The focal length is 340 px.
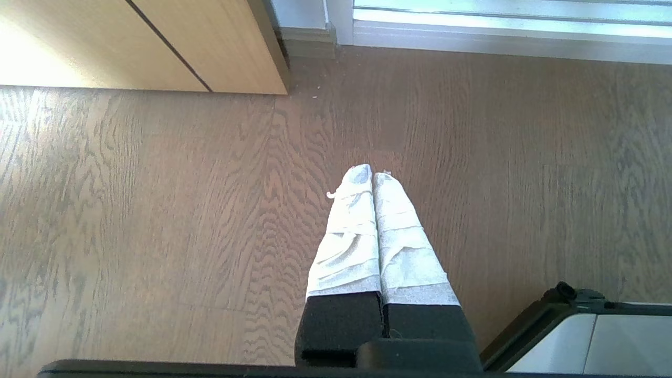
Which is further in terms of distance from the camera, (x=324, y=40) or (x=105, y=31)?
(x=324, y=40)

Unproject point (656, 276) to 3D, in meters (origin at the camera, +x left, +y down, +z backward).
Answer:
(-0.569, 0.147, -0.608)

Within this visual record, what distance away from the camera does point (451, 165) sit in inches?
25.93

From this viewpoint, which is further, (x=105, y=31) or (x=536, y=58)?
(x=536, y=58)

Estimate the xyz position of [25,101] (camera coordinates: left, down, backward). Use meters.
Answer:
(0.650, -0.193, -0.719)

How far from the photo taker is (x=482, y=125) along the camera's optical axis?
67.0 centimetres

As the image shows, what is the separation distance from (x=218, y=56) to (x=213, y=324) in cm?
46.8

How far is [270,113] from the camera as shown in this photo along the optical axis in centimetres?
69.2

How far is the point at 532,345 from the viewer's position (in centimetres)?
37.0

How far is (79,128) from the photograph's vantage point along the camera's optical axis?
704 millimetres

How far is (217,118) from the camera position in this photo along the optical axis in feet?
2.280

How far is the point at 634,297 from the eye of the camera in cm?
60.1

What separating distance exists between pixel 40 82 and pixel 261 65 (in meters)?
0.489

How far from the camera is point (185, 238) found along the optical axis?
2.150ft

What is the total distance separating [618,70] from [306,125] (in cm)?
62.7

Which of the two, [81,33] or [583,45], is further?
[583,45]

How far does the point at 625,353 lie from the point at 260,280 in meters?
0.522

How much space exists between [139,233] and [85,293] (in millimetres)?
148

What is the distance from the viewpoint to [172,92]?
708 mm

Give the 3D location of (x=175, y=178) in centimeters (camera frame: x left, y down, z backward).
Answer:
(31.6, -3.0, -67.7)

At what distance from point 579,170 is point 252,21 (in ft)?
2.070
